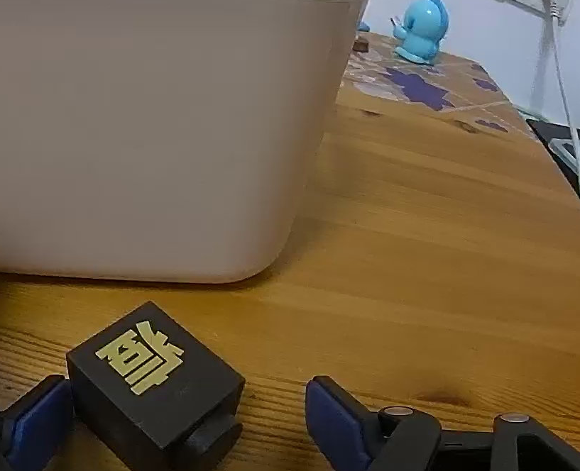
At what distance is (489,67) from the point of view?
0.590m

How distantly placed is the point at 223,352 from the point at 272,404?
27 millimetres

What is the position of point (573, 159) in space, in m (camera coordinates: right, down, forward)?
(0.302, -0.081, 0.499)

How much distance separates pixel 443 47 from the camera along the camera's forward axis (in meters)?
0.577

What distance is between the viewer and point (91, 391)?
0.123 m

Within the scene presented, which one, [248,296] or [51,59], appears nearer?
[51,59]

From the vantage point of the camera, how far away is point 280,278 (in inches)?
8.78

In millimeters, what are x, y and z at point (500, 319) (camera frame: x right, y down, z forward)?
(100, 38, 235)

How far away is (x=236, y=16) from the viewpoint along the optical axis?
5.05 inches

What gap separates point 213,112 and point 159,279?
0.245 feet

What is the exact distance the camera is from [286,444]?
0.163 m

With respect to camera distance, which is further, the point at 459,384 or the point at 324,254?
the point at 324,254

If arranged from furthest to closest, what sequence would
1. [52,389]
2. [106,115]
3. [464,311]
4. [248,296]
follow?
1. [464,311]
2. [248,296]
3. [106,115]
4. [52,389]

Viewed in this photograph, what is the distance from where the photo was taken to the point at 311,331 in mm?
204

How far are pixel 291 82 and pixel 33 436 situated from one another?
114 mm

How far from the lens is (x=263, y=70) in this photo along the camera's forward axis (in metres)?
0.141

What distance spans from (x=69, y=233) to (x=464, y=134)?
1.043 ft

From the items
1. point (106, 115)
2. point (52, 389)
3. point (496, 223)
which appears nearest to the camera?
point (52, 389)

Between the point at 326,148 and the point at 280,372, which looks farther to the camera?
the point at 326,148

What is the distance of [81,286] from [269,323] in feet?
0.243

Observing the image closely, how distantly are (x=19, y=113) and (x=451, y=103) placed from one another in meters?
0.383

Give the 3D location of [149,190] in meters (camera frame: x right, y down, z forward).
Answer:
(-0.044, -0.014, 0.162)

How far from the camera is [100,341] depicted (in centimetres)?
12.5
